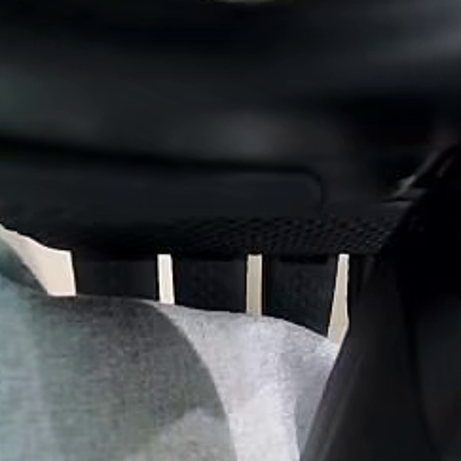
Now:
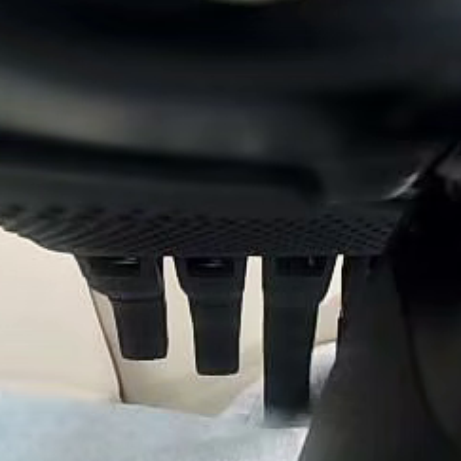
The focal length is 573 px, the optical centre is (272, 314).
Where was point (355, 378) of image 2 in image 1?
on the gripper
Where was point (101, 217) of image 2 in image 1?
on the gripper
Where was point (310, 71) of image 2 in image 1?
on the gripper
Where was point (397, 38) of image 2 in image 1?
on the gripper
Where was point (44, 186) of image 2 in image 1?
on the gripper
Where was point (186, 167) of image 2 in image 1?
on the gripper
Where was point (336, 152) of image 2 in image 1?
on the gripper
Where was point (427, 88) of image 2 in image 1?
on the gripper
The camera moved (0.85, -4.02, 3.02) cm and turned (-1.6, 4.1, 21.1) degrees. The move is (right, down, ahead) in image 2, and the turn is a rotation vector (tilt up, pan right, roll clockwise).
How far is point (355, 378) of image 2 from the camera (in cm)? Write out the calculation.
Same point in image 1: it moves with the camera, so can't triangulate
Depth ≈ 7.0 cm
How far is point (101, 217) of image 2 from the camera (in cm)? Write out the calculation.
Same point in image 1: it moves with the camera, so can't triangulate
Depth ≈ 7.7 cm
